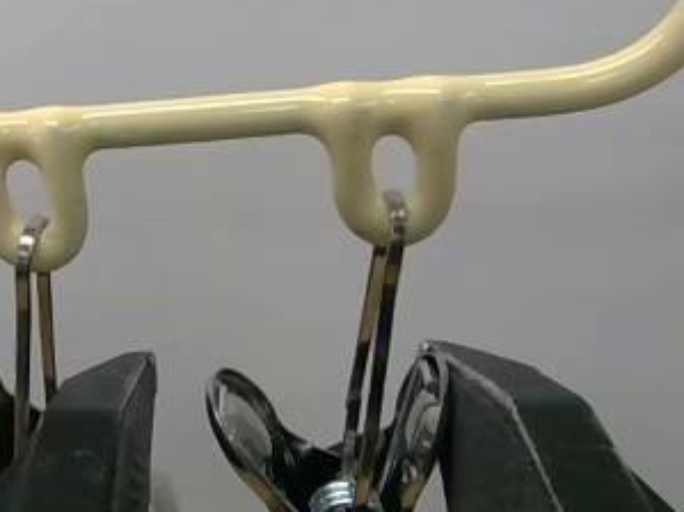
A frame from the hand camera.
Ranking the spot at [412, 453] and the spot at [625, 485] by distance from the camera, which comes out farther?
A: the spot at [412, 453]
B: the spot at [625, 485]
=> A
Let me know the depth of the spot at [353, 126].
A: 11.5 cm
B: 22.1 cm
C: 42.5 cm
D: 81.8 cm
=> A
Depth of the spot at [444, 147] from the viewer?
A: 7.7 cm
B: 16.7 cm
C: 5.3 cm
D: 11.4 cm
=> D
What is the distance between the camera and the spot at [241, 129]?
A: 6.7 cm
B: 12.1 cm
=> B
